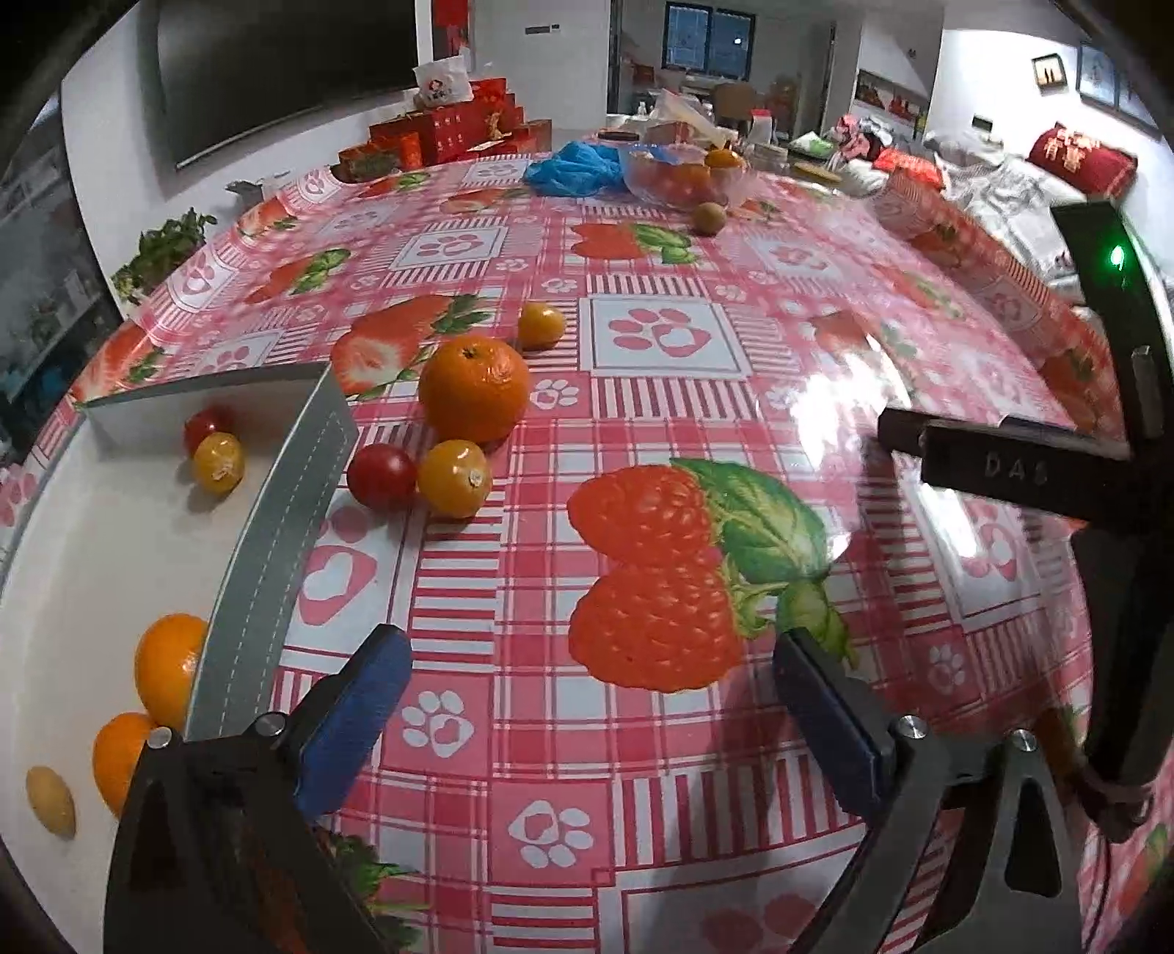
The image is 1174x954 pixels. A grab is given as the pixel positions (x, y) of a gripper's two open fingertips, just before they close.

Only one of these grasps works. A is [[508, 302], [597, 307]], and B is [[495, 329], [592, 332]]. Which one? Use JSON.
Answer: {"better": "B", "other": "misses"}

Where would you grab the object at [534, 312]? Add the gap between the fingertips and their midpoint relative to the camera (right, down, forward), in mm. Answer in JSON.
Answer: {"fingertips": [[504, 308], [584, 365]], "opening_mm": 63, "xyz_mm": [-23, -76, 194]}

